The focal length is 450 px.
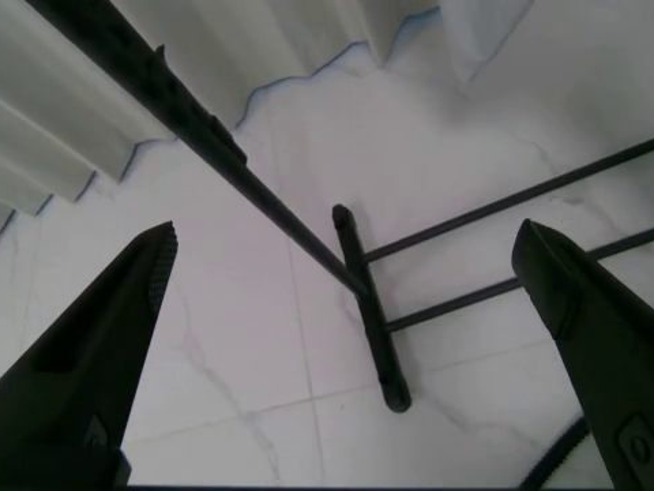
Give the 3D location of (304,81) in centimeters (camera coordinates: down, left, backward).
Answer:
(-42.8, 5.9, -115.5)

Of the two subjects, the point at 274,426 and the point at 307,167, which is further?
the point at 307,167

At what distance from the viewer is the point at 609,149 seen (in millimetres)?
788

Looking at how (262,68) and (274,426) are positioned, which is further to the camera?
(262,68)

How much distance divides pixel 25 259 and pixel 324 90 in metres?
1.007

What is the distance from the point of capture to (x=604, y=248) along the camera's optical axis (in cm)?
71.9

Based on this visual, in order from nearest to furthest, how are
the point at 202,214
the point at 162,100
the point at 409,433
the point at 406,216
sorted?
the point at 162,100
the point at 409,433
the point at 406,216
the point at 202,214

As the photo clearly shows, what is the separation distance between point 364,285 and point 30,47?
93.7cm

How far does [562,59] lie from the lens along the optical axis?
2.949 feet

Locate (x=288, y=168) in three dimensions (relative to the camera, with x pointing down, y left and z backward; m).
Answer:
(-0.182, 0.092, -1.047)

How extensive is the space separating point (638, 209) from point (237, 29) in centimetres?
91.1

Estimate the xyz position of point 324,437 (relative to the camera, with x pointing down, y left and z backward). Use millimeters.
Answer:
(332, 4, -765)

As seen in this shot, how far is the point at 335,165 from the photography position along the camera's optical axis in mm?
997

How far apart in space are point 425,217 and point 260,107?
57.2cm

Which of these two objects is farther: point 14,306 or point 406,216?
point 14,306

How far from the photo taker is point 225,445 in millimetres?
824

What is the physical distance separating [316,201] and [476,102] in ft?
1.277

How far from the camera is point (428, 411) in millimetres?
723

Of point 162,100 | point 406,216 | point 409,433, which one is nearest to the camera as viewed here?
point 162,100

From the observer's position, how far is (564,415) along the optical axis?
65.4 centimetres

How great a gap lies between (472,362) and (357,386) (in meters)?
0.198

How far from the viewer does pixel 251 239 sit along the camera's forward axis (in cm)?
99.8

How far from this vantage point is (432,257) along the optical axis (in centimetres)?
82.5
